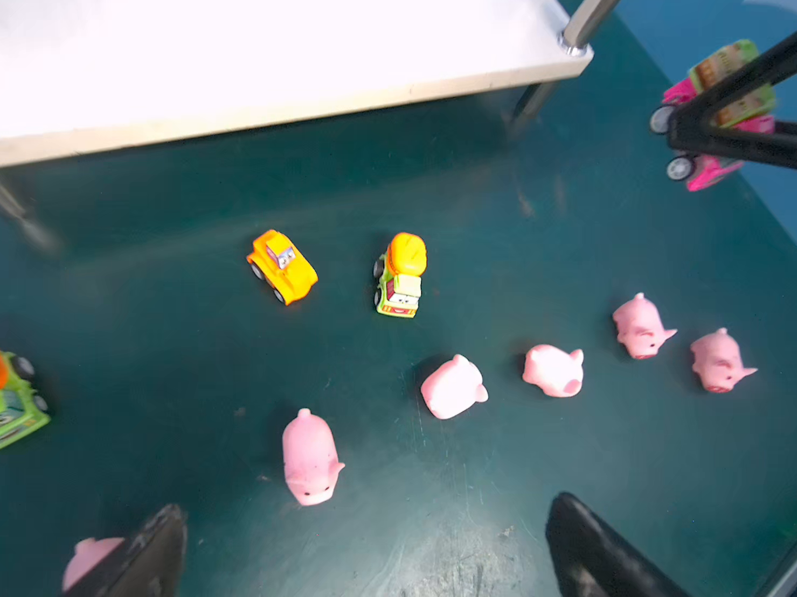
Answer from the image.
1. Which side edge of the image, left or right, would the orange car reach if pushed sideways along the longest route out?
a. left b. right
b.
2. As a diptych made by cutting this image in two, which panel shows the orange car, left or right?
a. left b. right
a.
